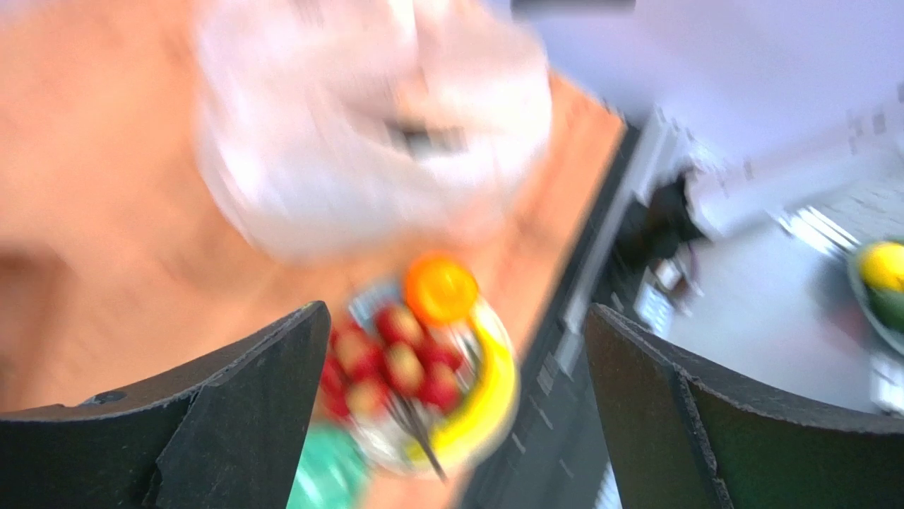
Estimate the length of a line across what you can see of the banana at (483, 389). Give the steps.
Physical span ≈ 13.5 cm
Edges: (458, 463), (500, 342)
Apparent span = sqrt((500 - 458)^2 + (463 - 342)^2) = 128 px
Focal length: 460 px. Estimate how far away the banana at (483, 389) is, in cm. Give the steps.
Distance = focal length * physical span / apparent span = 460 * 13.5 / 128 = 48.5 cm
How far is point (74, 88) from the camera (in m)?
0.51
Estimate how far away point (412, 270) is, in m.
0.48
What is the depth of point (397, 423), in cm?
43.7
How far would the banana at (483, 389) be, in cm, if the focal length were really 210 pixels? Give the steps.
Distance = focal length * physical span / apparent span = 210 * 13.5 / 128 = 22.1 cm
